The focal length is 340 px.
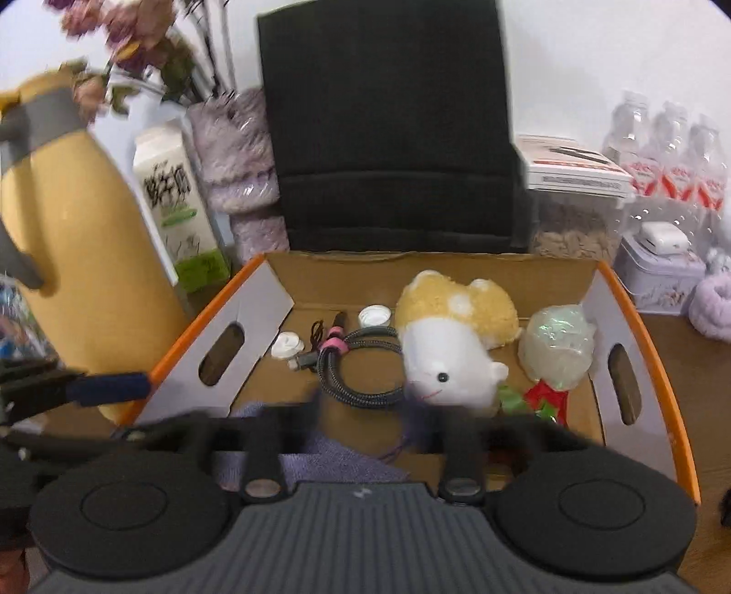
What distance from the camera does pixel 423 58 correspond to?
0.236 m

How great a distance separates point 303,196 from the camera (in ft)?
1.183

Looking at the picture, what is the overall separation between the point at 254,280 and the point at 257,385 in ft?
0.325

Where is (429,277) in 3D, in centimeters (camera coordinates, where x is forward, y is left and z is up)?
(24.9, -4.6, 2.2)

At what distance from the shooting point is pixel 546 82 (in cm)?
28.7

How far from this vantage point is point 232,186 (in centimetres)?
36.1

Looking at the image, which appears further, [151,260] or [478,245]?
[478,245]

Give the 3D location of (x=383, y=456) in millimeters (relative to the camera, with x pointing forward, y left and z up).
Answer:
(209, -11, -99)

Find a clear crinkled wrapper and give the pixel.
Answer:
(558,347)

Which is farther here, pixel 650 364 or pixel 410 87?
pixel 410 87

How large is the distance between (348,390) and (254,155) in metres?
0.279

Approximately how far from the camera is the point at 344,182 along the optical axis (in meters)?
0.336

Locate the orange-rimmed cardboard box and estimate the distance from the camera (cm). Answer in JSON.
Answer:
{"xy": [635, 321], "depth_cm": 18.0}

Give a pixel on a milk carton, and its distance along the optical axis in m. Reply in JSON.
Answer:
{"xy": [178, 214], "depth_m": 0.372}

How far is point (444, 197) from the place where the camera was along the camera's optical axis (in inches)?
12.21

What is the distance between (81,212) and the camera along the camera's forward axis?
0.169 meters

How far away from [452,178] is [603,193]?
0.140m

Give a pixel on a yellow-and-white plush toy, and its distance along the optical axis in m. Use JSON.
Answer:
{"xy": [452, 338], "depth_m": 0.211}

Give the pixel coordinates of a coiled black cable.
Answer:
[361, 370]

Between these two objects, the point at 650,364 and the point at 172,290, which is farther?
the point at 172,290

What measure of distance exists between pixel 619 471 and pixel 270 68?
0.394 meters

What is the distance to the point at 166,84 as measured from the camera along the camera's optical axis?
0.962 feet
